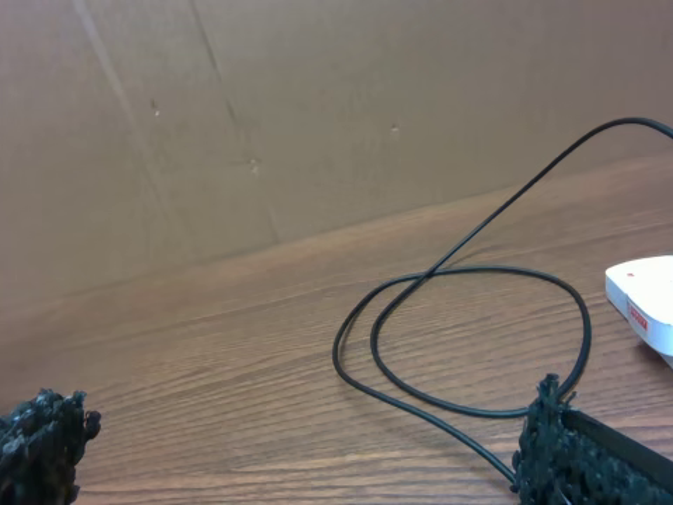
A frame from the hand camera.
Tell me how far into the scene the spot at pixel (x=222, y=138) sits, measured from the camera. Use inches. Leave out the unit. 23.5
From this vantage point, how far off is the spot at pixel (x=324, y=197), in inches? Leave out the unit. 24.6
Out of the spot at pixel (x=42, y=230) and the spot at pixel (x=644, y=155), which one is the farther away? spot at pixel (x=42, y=230)
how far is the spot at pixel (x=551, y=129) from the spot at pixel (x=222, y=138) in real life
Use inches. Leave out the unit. 16.4
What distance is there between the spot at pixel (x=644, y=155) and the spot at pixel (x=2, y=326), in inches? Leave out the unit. 37.3
